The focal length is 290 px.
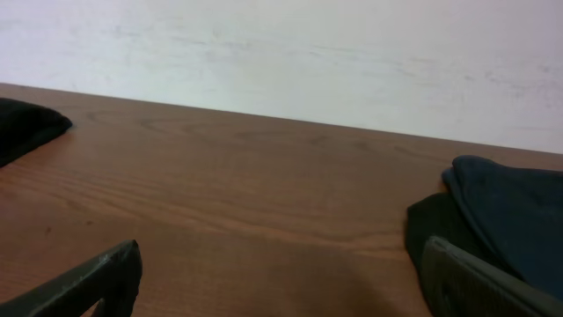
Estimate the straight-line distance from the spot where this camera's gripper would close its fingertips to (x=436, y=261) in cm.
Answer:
4.9

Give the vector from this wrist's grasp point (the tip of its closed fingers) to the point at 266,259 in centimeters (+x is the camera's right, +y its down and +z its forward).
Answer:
(-1.3, 7.3, 20.6)

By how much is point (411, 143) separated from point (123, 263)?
1.871 ft

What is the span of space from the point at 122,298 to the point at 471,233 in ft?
1.154

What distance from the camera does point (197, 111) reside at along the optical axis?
0.611m

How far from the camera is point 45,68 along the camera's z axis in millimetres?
632

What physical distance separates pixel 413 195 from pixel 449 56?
27.9cm

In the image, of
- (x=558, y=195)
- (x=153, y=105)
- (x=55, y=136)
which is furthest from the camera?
(x=153, y=105)

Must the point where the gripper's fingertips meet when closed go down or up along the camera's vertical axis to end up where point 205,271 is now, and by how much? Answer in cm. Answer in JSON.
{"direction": "down", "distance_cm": 7.8}

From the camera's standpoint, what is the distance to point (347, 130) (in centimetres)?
58.7

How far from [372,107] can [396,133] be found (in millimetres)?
78

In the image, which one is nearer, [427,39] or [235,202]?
[235,202]

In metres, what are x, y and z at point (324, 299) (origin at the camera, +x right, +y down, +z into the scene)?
(0.042, 0.133, 0.266)

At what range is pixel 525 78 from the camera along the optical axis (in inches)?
20.25

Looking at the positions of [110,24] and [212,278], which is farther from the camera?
[110,24]

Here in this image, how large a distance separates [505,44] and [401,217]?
0.382 meters

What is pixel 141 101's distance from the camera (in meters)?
0.636

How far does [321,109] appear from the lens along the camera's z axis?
0.590m

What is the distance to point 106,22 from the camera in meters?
0.562

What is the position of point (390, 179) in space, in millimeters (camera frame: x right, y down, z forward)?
(175, 34, 449)

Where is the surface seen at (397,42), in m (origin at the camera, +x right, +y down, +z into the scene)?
(0.213, -0.207, 0.512)

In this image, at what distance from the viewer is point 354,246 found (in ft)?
1.066

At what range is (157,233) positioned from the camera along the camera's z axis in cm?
31.8

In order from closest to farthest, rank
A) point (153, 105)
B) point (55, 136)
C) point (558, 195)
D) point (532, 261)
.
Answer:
point (532, 261), point (558, 195), point (55, 136), point (153, 105)

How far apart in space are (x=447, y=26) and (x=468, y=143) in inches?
9.41

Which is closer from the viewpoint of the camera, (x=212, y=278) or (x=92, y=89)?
(x=212, y=278)

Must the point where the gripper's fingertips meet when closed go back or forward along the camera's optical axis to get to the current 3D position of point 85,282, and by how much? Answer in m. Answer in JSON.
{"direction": "back", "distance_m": 0.025}
